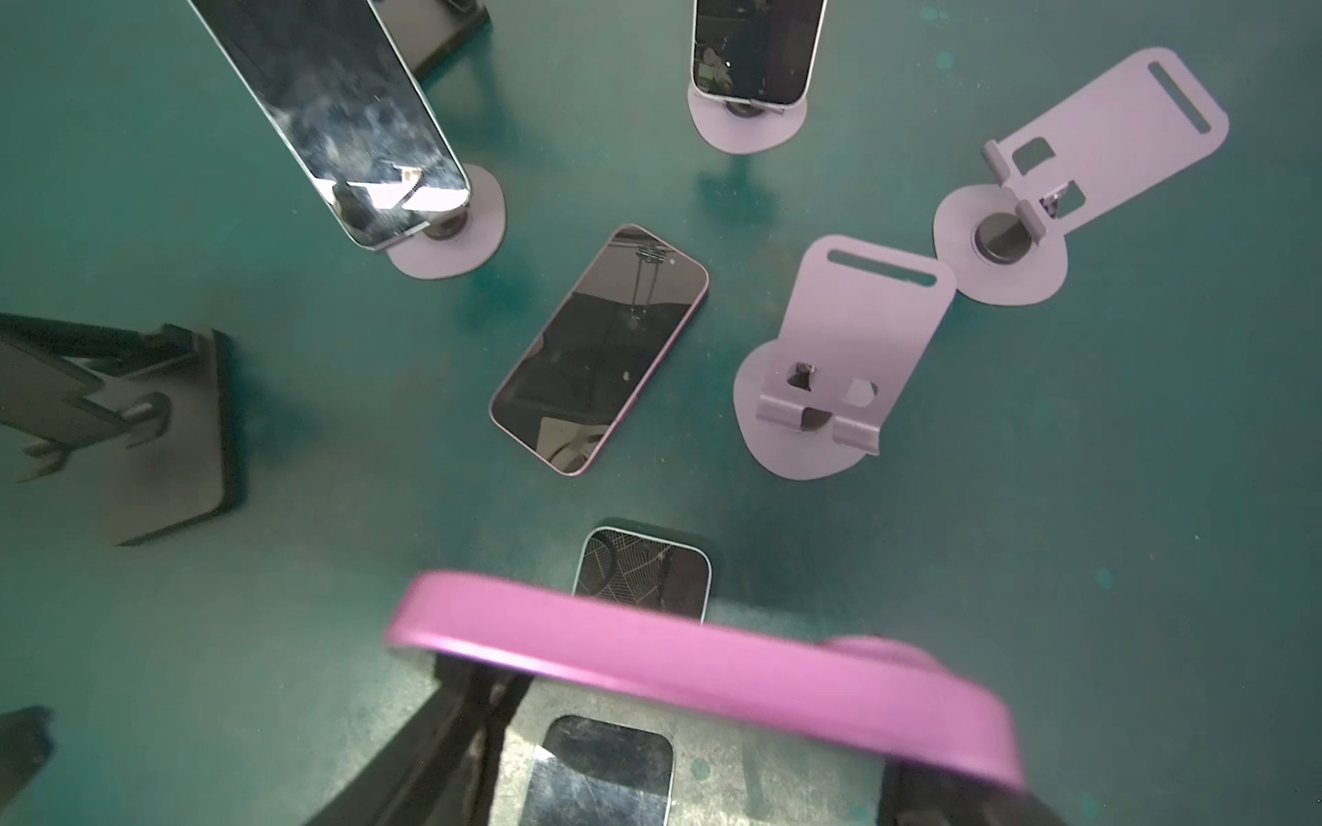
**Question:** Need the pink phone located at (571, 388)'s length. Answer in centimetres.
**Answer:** 14.8

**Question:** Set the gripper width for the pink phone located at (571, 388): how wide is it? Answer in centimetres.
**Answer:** 7.2

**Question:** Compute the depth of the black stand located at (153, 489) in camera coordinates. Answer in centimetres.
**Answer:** 27.2

